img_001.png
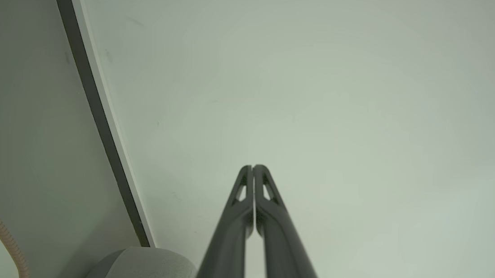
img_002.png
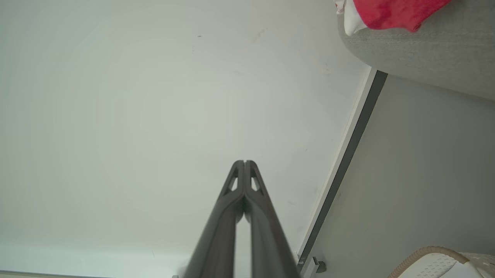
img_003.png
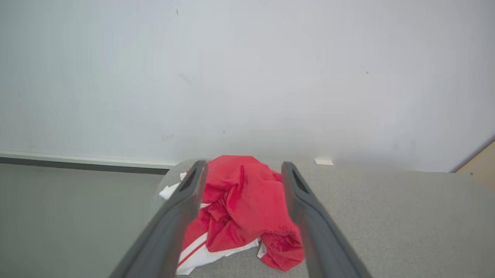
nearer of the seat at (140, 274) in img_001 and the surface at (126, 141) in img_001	The seat at (140, 274) in img_001
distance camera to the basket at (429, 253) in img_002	312 mm
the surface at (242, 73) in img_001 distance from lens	602 mm
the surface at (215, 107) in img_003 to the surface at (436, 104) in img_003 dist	653 mm
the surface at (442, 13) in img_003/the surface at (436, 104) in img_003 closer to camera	The surface at (442, 13) in img_003
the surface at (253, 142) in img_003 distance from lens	648 mm
